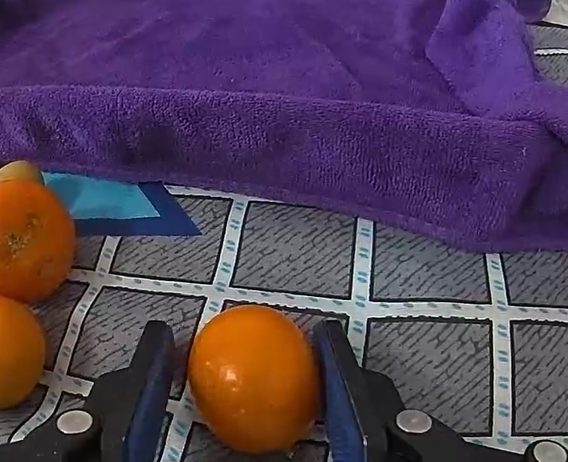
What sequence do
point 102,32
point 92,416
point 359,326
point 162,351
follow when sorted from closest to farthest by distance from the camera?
1. point 92,416
2. point 162,351
3. point 359,326
4. point 102,32

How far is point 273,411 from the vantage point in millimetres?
97

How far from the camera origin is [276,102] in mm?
136

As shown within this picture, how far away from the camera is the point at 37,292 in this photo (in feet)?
0.424

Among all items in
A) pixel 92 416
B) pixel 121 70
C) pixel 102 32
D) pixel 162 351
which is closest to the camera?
pixel 92 416

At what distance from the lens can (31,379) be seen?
0.112m

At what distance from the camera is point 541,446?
6.8cm

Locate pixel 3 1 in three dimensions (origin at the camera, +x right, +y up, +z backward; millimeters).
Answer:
(-197, 164, -257)

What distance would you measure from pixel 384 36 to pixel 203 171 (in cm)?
12.6

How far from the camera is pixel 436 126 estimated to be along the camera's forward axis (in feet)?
0.413

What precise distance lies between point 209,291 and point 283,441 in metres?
0.054

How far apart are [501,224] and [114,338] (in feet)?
0.401

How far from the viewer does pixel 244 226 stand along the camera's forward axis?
6.07 inches

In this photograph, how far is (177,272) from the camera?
14.5cm

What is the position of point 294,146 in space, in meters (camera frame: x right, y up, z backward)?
(0.004, 0.026, -0.142)

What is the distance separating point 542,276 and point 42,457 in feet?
0.465

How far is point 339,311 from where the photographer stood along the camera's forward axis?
131 mm

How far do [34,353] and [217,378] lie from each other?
0.057 meters

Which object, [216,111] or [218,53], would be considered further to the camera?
[218,53]

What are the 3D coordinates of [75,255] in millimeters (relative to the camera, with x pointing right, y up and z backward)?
(-73, -9, -152)

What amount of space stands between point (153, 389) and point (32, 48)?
26.0 cm

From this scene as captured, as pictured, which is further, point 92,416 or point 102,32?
point 102,32

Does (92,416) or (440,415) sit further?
(440,415)
